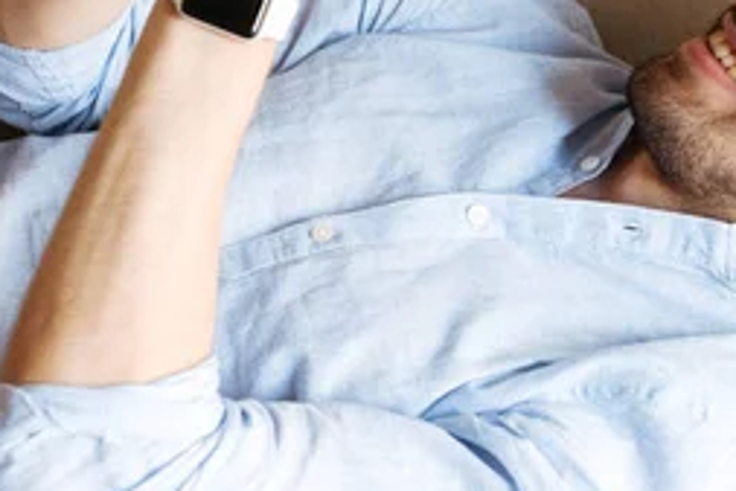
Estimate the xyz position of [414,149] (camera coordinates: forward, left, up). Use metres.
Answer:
(1.29, -0.04, 0.08)

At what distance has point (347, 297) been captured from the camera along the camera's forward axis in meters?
1.20

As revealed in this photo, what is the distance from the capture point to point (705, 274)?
125cm

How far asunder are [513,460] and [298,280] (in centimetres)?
22

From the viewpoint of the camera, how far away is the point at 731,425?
1.16 metres

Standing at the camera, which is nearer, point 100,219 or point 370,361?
point 100,219

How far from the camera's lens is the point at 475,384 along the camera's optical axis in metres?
1.19

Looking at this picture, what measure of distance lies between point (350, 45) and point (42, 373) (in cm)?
47

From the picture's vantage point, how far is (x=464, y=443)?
45.2 inches

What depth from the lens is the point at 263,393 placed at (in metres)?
1.19

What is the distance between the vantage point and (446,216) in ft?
4.07

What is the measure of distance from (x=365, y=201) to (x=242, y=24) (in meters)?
0.33

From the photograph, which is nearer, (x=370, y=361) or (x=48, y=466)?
(x=48, y=466)

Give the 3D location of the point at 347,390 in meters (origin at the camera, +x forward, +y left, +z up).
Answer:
(1.17, 0.01, -0.10)

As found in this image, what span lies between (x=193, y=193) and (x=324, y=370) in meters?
0.24

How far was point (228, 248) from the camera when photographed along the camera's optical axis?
4.05ft

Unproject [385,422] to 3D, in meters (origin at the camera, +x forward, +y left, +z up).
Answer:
(1.10, -0.01, -0.12)

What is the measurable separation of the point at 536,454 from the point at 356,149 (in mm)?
298

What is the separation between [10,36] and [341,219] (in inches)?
11.5

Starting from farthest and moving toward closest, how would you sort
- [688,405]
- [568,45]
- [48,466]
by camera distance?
[568,45] → [688,405] → [48,466]

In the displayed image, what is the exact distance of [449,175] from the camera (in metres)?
1.28

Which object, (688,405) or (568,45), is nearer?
(688,405)

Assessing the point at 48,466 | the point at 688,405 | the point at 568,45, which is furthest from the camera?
the point at 568,45
